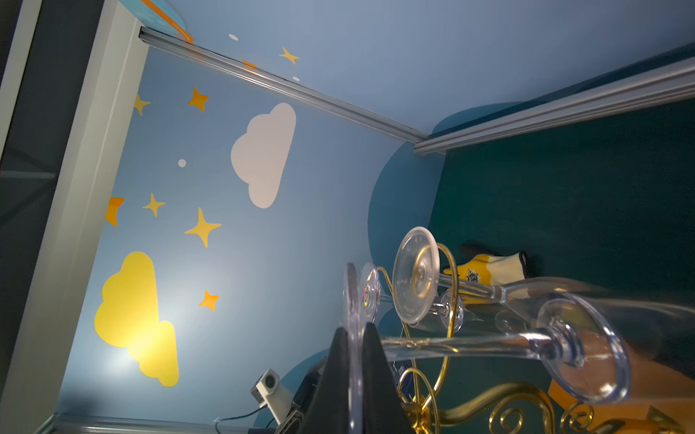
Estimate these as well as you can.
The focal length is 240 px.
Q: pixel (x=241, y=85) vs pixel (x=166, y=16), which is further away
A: Farther: pixel (x=241, y=85)
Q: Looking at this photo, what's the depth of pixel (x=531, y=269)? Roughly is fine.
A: About 453 millimetres.
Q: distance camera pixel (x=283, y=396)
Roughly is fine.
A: Somewhere near 457 millimetres.
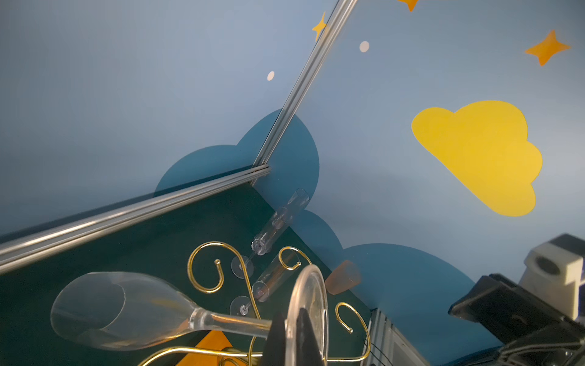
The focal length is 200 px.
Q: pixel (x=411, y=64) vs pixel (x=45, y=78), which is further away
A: Farther: pixel (x=411, y=64)
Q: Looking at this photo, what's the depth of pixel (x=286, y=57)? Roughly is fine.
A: About 525 millimetres.
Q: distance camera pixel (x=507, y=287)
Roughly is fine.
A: Somewhere near 276 millimetres.
